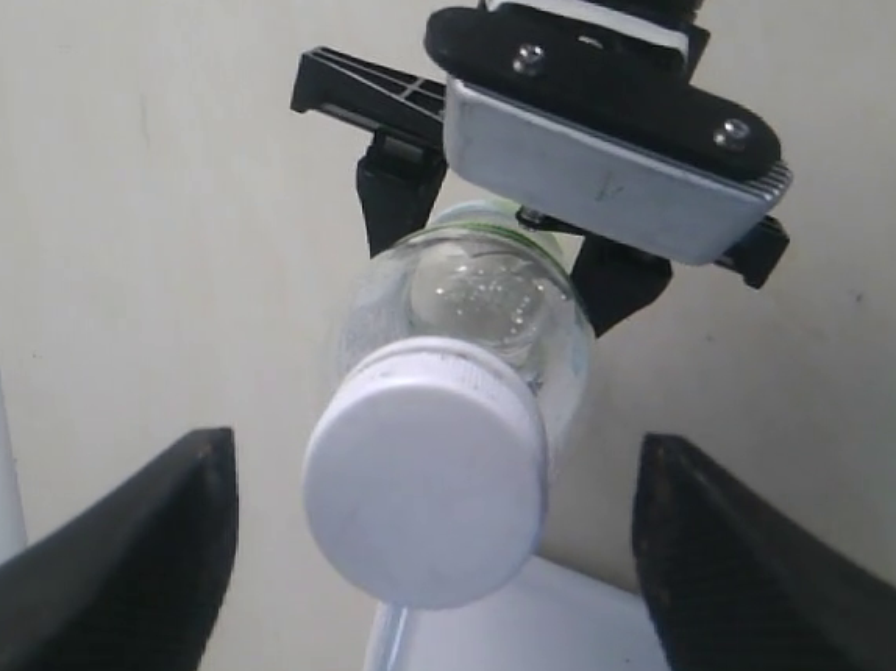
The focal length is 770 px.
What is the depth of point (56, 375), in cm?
45.0
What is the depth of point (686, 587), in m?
0.100
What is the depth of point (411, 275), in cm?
17.3
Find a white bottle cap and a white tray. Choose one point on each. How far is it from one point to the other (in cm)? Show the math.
White bottle cap: pixel (426, 465), depth ≈ 11.7 cm
White tray: pixel (558, 631), depth ≈ 34.1 cm
Difference across the image ≈ 13.7 cm
Depth difference = 34.1 - 11.7 = 22.4 cm
Straight-line distance = sqrt(difference across the image^2 + depth difference^2) = sqrt(13.7^2 + 22.4^2) = 26.3 cm
